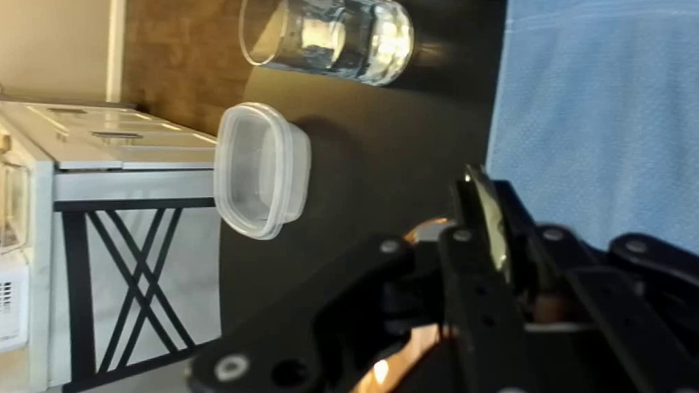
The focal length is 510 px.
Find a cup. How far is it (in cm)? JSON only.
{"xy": [317, 29], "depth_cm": 48.2}
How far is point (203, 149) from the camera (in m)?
1.934
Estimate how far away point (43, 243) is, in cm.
130.4
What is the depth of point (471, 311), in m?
0.092
